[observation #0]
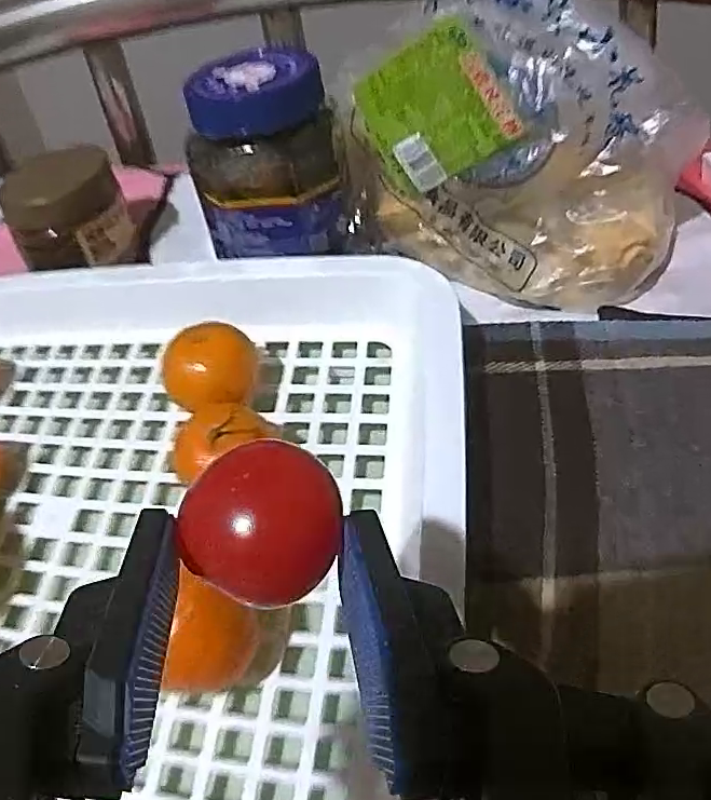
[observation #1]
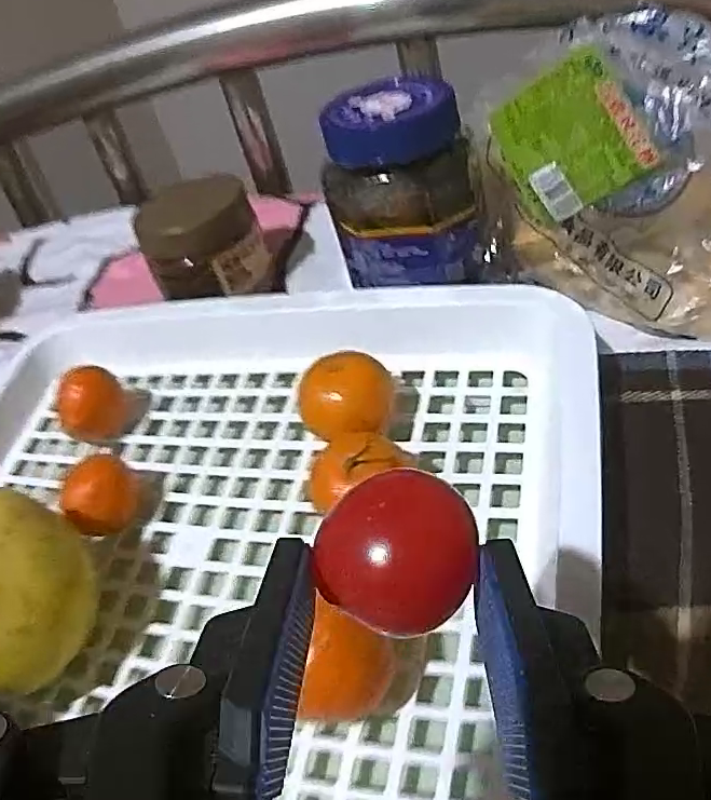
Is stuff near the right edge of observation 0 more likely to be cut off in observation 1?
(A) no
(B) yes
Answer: (B) yes
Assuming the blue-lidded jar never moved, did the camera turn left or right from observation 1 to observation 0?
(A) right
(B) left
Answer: (A) right
